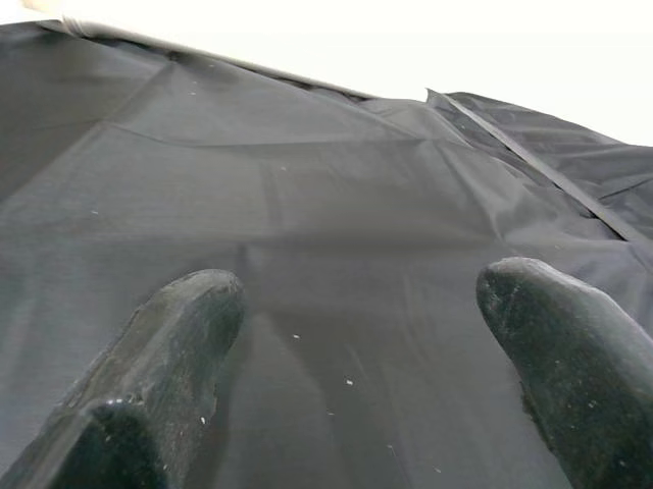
**Question:** what depth is pixel <358, 268> at
A rough figure will do.
**Answer:** It's 0.17 m away.

**Question:** Depth estimate for pixel <377, 121>, please. A rough figure will do.
**Answer:** The camera is 0.32 m from pixel <377, 121>.

**Question:** Depth reading at pixel <387, 241>? A rough figure will do.
**Answer:** That's 0.19 m.

